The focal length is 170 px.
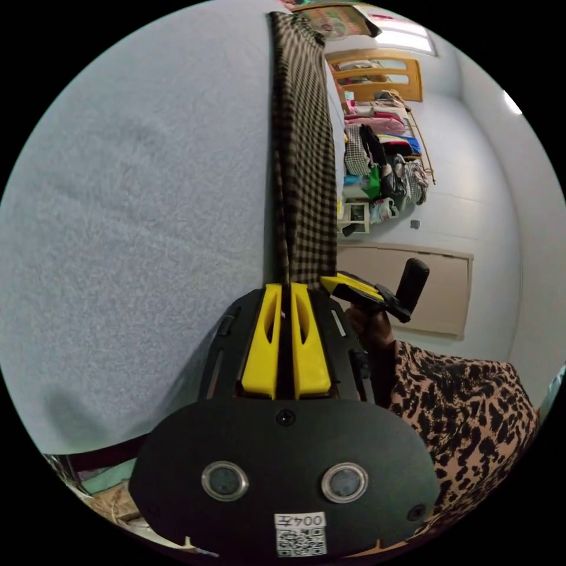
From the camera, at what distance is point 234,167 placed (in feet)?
0.460

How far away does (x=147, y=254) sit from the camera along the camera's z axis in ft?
0.295

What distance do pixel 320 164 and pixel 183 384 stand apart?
0.395 metres

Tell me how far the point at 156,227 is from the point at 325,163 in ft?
1.077

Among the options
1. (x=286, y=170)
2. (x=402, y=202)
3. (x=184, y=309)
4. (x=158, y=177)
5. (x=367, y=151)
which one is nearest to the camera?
(x=158, y=177)

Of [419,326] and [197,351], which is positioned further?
[419,326]

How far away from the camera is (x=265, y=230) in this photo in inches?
7.90

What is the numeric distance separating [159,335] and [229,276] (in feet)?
0.283

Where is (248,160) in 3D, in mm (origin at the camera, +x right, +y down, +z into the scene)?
(-43, -146, 154)

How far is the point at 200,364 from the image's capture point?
0.138 m

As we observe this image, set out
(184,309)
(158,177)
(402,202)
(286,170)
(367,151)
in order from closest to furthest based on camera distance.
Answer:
(158,177) < (184,309) < (286,170) < (367,151) < (402,202)

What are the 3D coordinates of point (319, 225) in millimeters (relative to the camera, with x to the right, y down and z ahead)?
(62, -119, 296)

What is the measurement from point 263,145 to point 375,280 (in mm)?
2367

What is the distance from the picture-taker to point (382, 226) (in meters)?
2.108

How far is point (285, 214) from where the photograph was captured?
20.6cm

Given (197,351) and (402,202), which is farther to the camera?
(402,202)

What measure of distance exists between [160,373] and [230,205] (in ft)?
0.543

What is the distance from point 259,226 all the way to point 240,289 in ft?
0.260

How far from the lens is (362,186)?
167.4 centimetres

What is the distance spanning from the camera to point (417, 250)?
6.207 ft

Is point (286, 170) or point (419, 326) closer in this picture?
point (286, 170)

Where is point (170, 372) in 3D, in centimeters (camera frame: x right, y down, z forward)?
(-9.8, 7.1, 11.0)

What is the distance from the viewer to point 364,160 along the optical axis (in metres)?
1.292
